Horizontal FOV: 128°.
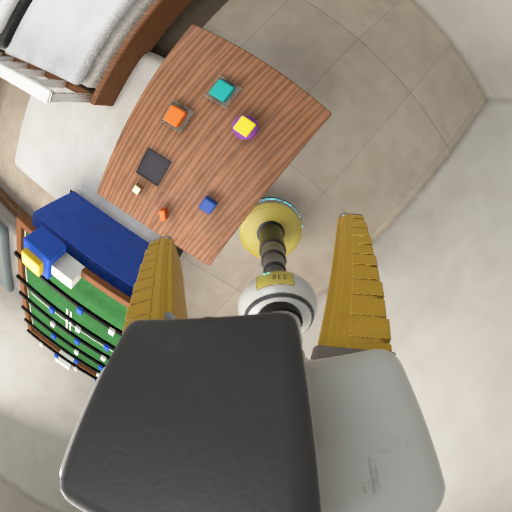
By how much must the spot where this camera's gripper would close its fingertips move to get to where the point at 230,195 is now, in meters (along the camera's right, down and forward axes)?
(-0.107, -0.243, 0.769)

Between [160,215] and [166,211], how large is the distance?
0.033m

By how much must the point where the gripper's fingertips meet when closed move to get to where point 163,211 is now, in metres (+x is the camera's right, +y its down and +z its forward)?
(-0.399, -0.181, 0.753)

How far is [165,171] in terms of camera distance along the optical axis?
2.858 feet

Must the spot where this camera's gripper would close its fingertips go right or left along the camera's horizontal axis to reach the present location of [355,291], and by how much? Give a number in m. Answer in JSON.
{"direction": "right", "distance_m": 0.038}

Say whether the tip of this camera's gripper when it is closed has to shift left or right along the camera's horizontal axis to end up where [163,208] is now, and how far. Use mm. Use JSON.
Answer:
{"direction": "left", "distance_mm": 409}

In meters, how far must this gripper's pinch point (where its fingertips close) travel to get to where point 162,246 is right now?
0.067

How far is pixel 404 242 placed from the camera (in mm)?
1586

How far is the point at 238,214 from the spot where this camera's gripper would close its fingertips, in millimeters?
832

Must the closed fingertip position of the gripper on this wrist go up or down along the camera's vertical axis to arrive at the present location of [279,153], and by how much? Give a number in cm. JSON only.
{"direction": "up", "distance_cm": 39.6}

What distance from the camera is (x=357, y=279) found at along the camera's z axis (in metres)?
0.088

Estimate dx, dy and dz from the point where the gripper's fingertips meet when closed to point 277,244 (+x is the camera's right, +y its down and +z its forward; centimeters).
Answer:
(12.5, -5.5, 114.7)

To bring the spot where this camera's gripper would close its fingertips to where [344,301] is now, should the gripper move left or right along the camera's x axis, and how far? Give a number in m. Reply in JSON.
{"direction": "right", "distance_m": 0.033}

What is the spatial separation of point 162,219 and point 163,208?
1.97 inches

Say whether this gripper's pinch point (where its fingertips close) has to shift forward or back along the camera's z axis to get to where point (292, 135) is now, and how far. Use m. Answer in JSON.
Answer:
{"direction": "forward", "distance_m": 0.638}

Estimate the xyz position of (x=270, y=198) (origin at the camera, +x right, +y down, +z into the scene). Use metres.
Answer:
(0.101, -0.400, 1.558)

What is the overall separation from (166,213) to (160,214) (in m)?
0.029

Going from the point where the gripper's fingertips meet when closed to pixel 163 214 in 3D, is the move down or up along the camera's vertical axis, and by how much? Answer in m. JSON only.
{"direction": "up", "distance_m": 0.169}

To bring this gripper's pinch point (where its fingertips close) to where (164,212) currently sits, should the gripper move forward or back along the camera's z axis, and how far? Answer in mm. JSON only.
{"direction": "forward", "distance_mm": 757}

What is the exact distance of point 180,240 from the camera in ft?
3.435
